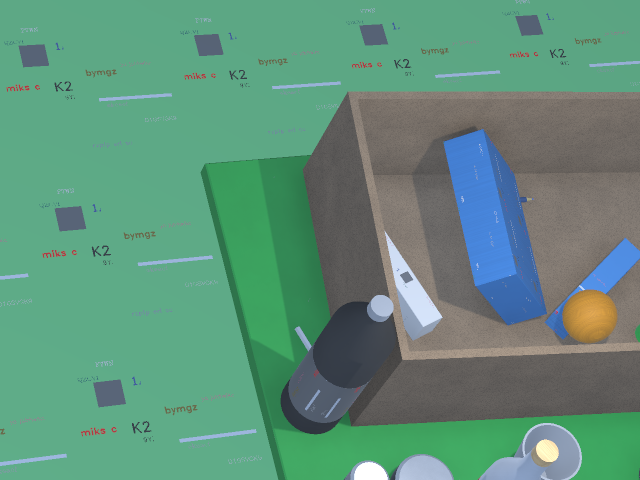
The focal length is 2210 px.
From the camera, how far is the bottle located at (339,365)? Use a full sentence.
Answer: From the viewpoint of this photo, the bottle located at (339,365) is 2.8 m away.
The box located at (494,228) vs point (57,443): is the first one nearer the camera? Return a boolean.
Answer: true
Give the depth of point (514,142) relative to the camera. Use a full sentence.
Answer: The camera is separated from point (514,142) by 3.2 m.
